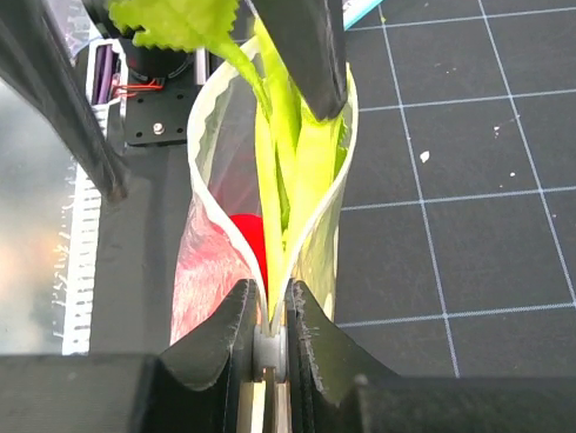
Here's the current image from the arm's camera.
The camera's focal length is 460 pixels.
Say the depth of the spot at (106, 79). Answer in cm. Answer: I'd say 48.4cm.
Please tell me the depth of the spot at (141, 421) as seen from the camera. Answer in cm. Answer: Looks like 3.6cm.
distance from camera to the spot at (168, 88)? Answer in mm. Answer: About 467mm.
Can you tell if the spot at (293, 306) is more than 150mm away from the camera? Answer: No.
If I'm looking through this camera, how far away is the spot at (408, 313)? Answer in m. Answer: Roughly 0.377m from the viewpoint.
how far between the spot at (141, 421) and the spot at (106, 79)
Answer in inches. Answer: My estimate is 20.0in.
